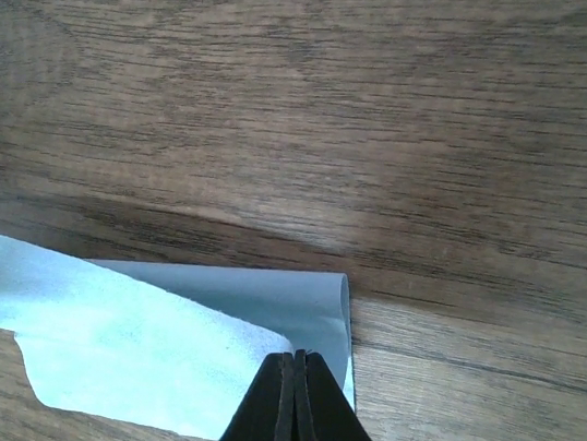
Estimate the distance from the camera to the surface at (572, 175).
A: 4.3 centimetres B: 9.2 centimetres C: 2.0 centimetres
B
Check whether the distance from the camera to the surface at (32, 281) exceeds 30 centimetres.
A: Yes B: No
B
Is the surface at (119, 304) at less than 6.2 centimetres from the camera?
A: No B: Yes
A
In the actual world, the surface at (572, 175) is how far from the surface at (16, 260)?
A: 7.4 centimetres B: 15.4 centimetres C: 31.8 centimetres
B
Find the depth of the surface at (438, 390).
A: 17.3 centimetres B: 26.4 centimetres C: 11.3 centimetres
C
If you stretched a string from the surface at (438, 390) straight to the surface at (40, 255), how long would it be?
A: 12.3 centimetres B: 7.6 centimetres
A
